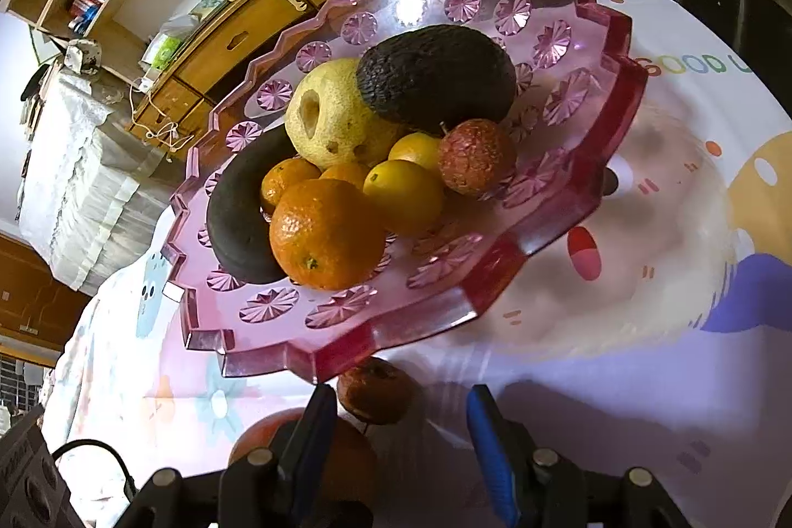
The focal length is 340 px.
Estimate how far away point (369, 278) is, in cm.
13.3
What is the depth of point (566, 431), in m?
0.115
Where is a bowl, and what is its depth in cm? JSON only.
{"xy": [578, 83], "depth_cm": 9.4}
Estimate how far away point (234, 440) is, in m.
0.198
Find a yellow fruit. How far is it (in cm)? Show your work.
Position in the image: (404, 193)
Endpoints: (366, 179), (439, 215)
Size in the image = √((439 - 366)² + (215 - 179)²) = 81 px
Physical size ≈ 3.3 cm
Distance from the camera = focal length × physical size / size in the image = 340 × 3.3 / 81 = 13.9 cm
